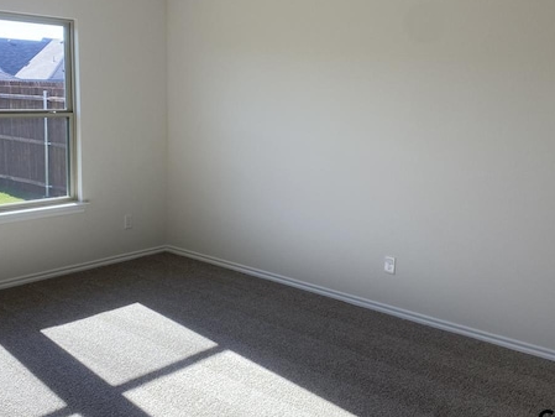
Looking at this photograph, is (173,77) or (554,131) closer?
(554,131)

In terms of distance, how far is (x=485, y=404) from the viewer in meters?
3.06

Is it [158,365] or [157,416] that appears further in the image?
[158,365]

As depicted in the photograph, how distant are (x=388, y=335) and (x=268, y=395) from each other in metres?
1.11

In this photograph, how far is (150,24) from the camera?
508 centimetres

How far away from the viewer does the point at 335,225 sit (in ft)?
14.6

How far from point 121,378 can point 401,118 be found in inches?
92.4

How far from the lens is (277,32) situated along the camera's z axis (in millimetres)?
4529

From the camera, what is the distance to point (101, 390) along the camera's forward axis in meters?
3.00

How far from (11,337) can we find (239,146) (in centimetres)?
226

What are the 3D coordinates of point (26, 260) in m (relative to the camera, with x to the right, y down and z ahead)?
(-1.92, 0.40, 4.55)

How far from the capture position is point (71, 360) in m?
3.30

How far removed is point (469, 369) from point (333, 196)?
154 centimetres

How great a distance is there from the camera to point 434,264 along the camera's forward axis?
4010 mm

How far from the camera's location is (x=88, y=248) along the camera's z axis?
16.3 feet

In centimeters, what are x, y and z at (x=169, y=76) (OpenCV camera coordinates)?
(-95, -116, 529)

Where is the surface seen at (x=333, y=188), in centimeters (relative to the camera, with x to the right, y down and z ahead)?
(40, -14, 441)

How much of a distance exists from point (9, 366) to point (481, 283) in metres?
2.79

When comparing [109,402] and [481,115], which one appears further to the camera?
[481,115]

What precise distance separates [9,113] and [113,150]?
89 centimetres

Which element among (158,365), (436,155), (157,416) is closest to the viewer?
(157,416)

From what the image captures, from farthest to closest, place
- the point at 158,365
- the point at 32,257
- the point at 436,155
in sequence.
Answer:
the point at 32,257, the point at 436,155, the point at 158,365

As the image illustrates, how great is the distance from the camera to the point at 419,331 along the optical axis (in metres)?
3.97
